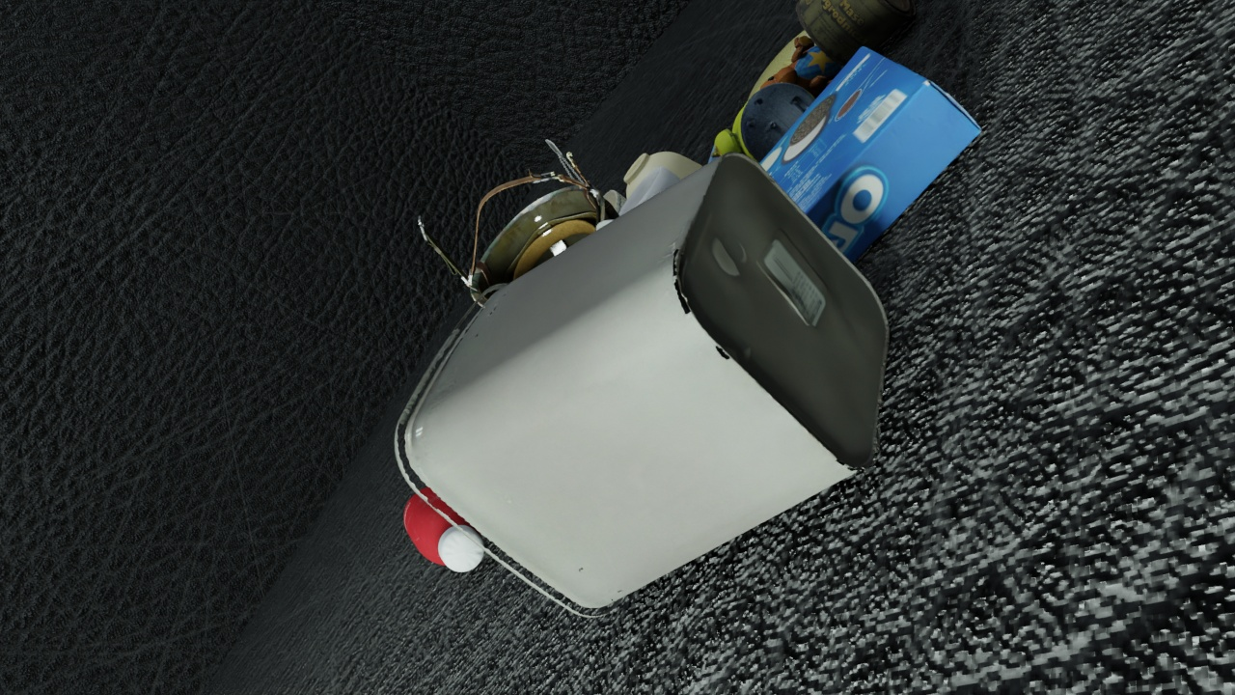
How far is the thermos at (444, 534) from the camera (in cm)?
98.5
